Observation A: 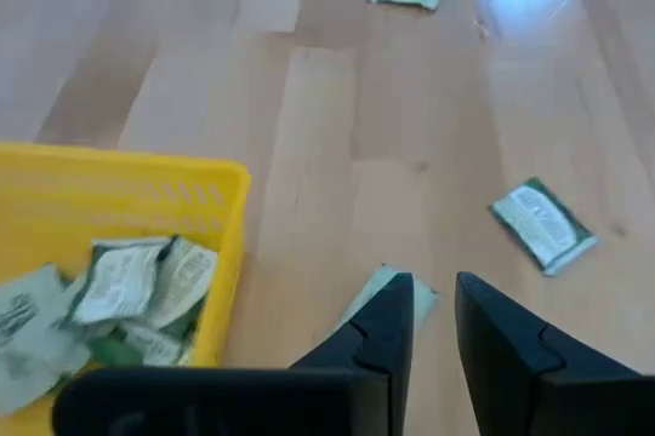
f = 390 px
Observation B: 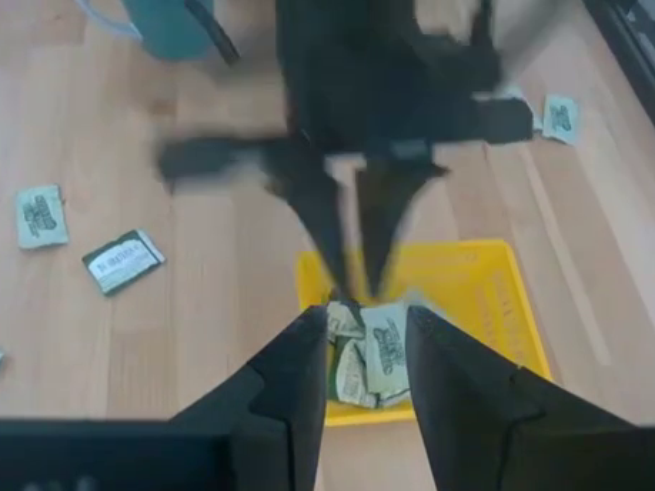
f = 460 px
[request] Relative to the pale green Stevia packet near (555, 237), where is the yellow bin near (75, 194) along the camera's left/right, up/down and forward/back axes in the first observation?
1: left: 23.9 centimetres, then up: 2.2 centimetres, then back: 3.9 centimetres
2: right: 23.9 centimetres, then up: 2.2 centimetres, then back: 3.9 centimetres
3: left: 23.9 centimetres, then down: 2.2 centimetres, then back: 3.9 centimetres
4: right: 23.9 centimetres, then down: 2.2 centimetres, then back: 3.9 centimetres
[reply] 1
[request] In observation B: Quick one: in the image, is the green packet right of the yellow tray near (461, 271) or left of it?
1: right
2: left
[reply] 2
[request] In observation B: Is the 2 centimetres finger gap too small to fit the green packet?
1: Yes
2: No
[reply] 1
